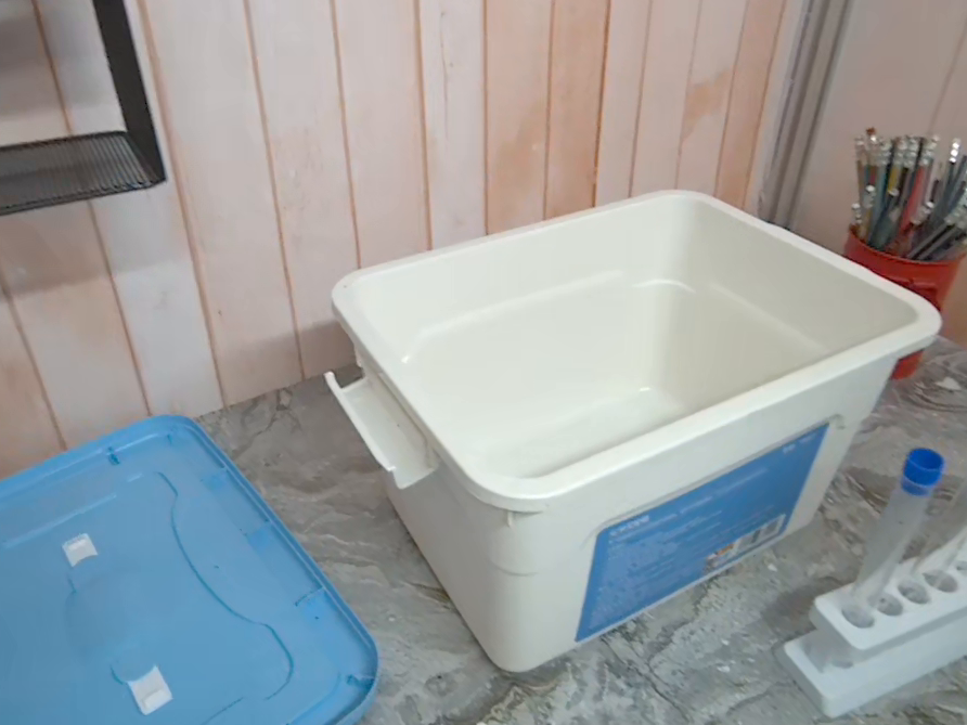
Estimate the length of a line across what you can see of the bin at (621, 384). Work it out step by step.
Real size ≈ 26.2 cm
Edge pixels: (564, 217), (742, 557)
Size in the image = sqrt((742 - 564)^2 + (557 - 217)^2) = 384 px
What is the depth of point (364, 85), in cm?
61.2
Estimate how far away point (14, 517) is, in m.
0.56
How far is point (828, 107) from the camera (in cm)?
84.4
